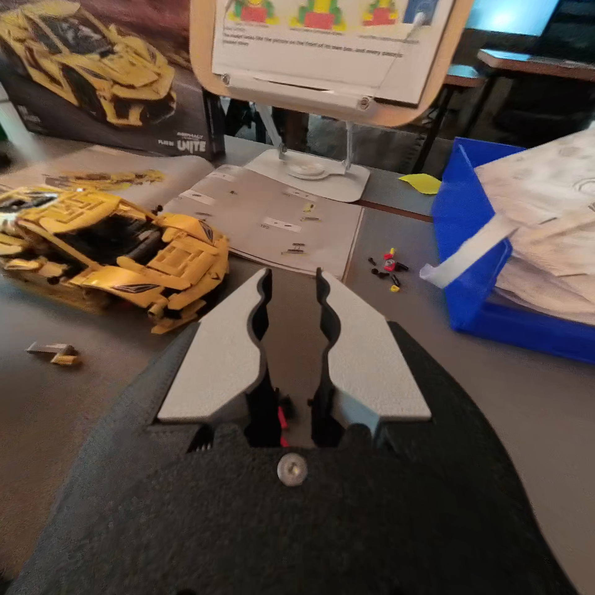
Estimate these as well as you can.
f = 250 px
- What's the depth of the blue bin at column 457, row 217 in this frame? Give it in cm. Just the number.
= 28.7
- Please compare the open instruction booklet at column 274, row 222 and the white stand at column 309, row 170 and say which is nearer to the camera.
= open instruction booklet
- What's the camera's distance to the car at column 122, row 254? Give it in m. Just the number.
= 0.228
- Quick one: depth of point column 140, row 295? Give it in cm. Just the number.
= 19.5
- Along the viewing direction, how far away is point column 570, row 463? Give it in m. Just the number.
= 0.178
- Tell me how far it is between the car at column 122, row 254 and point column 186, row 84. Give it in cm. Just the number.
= 35.0
